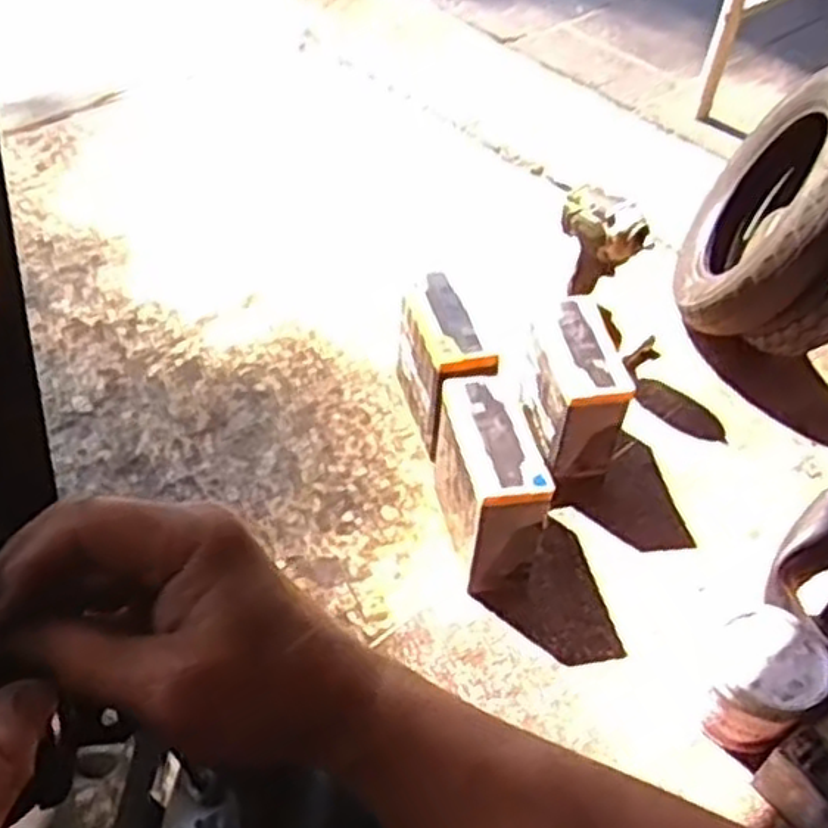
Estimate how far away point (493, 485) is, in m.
1.04
